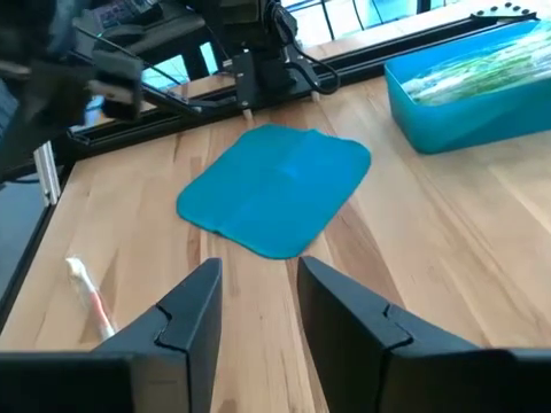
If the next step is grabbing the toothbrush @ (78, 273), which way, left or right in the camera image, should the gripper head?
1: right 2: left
2

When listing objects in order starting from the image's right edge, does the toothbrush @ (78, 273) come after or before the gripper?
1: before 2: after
2

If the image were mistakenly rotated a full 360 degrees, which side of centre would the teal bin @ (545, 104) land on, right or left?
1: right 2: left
1

